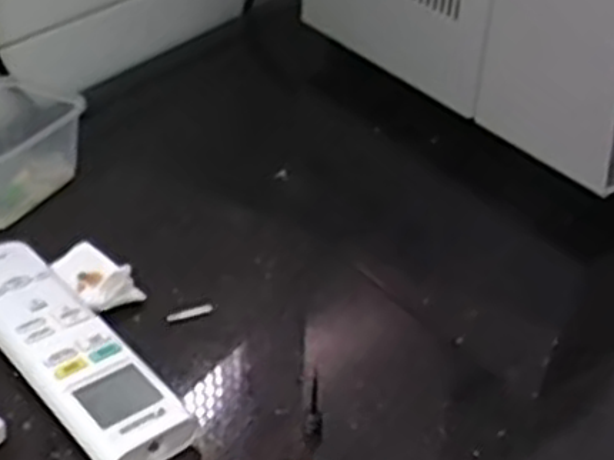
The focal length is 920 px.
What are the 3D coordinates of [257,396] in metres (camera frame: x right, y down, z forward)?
(-0.024, 0.082, 0.466)

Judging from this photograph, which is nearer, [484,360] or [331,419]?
[331,419]

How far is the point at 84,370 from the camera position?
0.450 meters

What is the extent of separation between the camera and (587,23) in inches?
23.42

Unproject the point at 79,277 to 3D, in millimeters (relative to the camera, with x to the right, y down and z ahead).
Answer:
(-127, 26, 529)

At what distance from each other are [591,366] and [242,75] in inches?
23.14

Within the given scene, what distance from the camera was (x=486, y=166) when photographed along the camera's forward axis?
27.80 inches

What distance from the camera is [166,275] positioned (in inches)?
21.36

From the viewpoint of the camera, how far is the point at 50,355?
0.456 meters

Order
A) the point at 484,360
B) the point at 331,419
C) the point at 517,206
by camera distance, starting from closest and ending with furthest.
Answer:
the point at 331,419 < the point at 484,360 < the point at 517,206

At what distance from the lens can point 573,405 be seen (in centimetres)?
46.3

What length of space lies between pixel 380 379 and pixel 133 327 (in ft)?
0.454

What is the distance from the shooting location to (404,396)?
46.5 centimetres

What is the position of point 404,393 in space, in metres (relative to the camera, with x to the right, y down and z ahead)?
(0.049, 0.082, 0.468)

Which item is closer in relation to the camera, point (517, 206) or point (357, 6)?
point (517, 206)

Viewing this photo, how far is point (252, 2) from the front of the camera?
935 mm

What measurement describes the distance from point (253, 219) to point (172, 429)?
19.2 centimetres

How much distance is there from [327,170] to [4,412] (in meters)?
0.474

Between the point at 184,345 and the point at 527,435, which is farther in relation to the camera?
the point at 184,345

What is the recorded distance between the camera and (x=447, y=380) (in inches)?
18.84

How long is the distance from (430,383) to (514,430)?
0.165ft

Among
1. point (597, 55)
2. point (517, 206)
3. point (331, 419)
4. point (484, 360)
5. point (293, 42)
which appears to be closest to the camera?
point (331, 419)

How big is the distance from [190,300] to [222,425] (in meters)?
0.095
